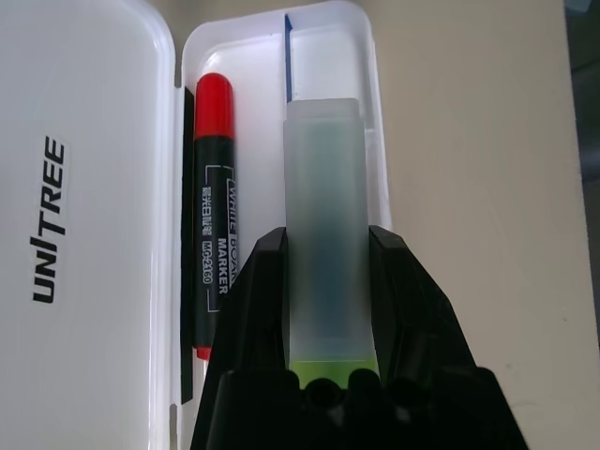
Q: does the camera sit more than 0.1 metres from the spot at pixel (x=586, y=347)
(Y/N)
A: Y
Q: Give me the direct distance from the red marker at (x=213, y=205) to the lime-green-and-white stick at (x=322, y=215). A rough figure will do.
A: They're about 0.06 metres apart.
Q: Assess if the red marker at (x=213, y=205) is at a larger distance from the camera than the lime-green-and-white stick at (x=322, y=215). (Y/N)
A: Y
Q: Determine whether the spot at pixel (x=273, y=105) or the spot at pixel (x=56, y=161) is closer to the camera.
A: The spot at pixel (x=56, y=161) is closer.
Q: Looking at this photo, is the spot at pixel (x=9, y=372) or the spot at pixel (x=412, y=216) farther from where the picture was taken?
A: Farther: the spot at pixel (x=412, y=216)
Q: What's the camera's distance to the spot at pixel (x=410, y=37)? A rough figure will do.
A: It's about 0.17 metres away.
Q: Quick sanity check: the spot at pixel (x=379, y=134) more than 0.1 metres out from the camera? (Y/N)
A: Y
